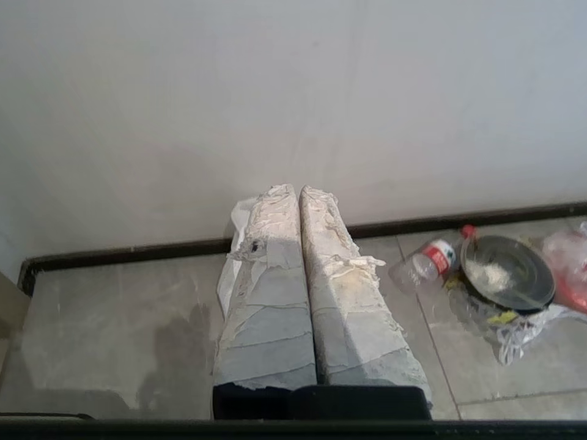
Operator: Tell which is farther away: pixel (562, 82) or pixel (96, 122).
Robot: Pixel (562, 82)
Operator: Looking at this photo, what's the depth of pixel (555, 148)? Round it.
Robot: About 0.80 m
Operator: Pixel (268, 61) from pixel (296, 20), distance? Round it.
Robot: About 0.06 m
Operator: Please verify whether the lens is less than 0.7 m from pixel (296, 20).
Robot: Yep
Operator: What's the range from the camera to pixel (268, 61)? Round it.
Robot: About 0.54 m
